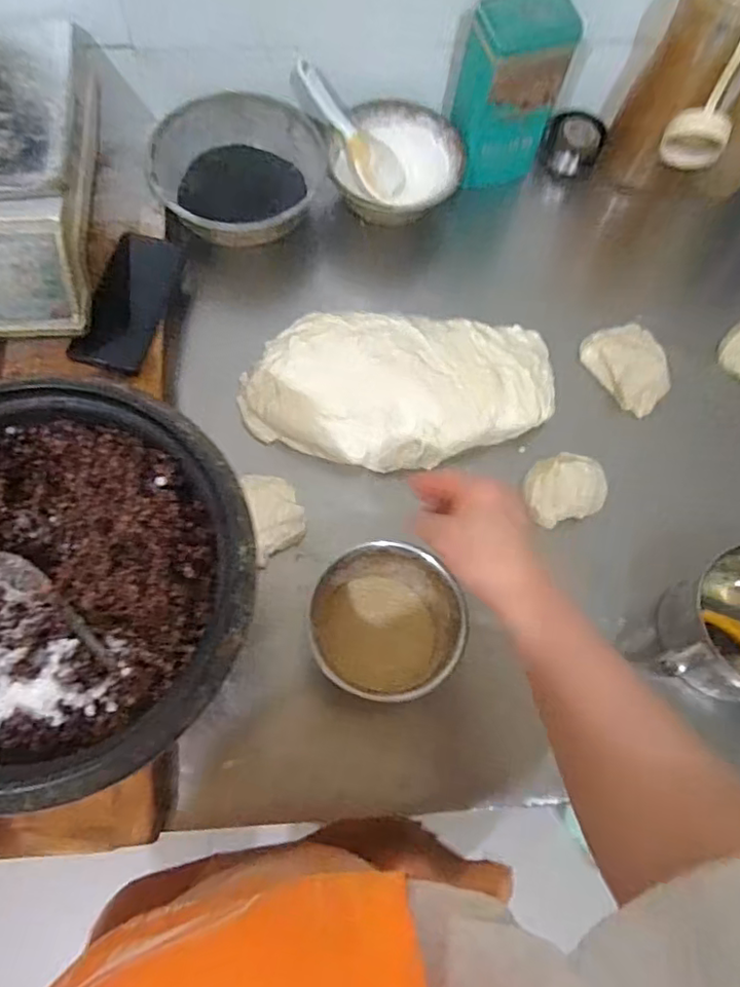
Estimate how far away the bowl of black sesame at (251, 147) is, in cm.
70.4
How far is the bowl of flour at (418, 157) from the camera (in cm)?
71.1
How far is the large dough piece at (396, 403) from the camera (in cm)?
65.1
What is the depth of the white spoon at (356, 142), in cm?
72.0
